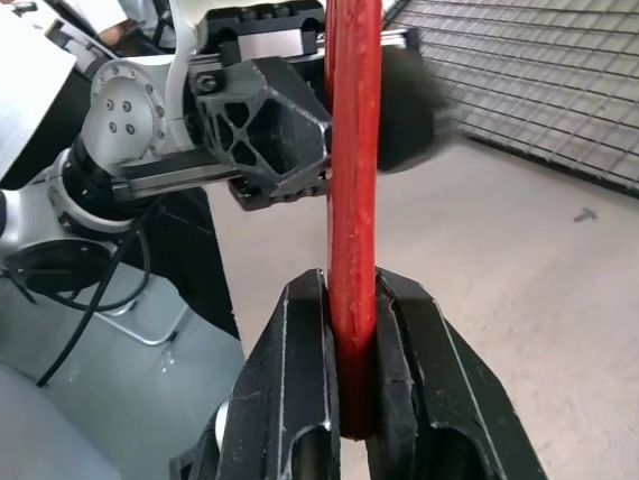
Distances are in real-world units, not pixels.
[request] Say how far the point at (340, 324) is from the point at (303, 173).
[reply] 3.7 cm
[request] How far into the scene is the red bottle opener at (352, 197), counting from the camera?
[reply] 6.7 cm
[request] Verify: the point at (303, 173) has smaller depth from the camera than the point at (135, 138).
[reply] Yes
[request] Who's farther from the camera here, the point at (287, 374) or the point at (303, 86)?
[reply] The point at (303, 86)
